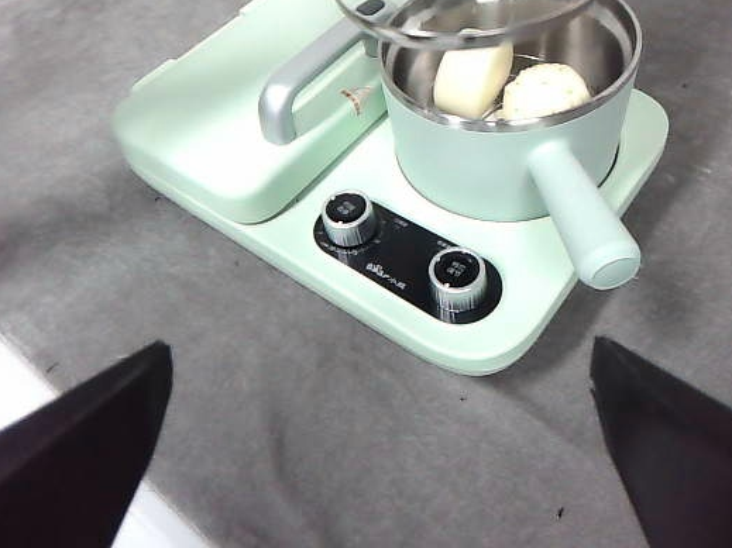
claw tip to the smooth cream roll at pixel [471, 79] distance: 30.6cm.
the ridged bun at pixel [549, 89] lateral displacement from the fingertips: Right 10.1cm.
remaining stroke from the gripper tips to the ridged bun at pixel [549, 89]: 28.1cm.
